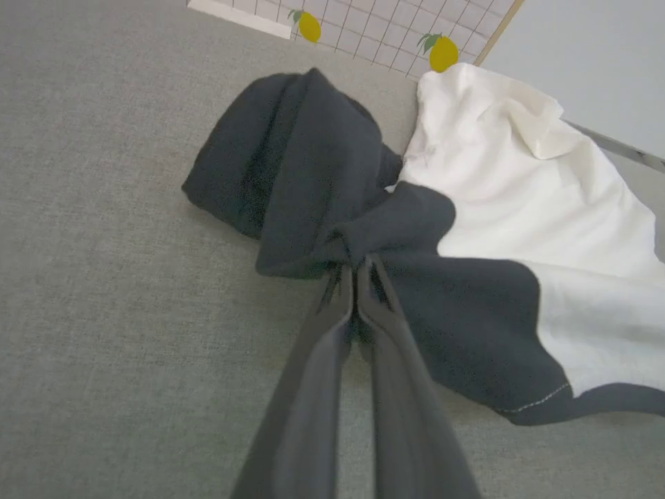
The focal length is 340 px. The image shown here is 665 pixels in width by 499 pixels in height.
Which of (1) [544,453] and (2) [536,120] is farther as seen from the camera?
(2) [536,120]

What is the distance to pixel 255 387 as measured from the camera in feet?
0.54

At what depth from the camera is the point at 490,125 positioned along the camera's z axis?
360mm

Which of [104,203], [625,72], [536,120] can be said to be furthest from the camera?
[625,72]

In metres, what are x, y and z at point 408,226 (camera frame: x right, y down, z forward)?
(0.032, -0.010, 0.146)

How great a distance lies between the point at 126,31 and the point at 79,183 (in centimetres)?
16.6

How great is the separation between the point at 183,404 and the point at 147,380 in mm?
19

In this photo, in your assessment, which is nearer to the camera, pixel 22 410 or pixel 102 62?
pixel 22 410

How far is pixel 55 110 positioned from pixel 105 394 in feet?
0.60

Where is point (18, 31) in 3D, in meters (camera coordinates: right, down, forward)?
(-0.236, -0.164, 0.242)

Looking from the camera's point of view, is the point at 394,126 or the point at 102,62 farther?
the point at 394,126

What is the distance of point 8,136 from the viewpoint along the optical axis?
19.5cm

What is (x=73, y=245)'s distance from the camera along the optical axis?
0.570 ft

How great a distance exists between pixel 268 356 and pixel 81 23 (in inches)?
12.00

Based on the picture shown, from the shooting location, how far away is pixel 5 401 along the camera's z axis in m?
0.14

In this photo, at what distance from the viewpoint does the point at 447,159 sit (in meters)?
0.32

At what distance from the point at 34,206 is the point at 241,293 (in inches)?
4.65

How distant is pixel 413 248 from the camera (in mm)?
153

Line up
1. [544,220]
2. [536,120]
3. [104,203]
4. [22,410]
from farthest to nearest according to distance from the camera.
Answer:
[536,120] > [544,220] > [104,203] > [22,410]

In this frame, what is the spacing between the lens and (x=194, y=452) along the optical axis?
0.15m

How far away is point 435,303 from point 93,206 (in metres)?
0.19

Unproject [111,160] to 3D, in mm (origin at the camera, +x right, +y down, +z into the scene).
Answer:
(-134, -54, 206)

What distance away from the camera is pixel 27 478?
127 millimetres
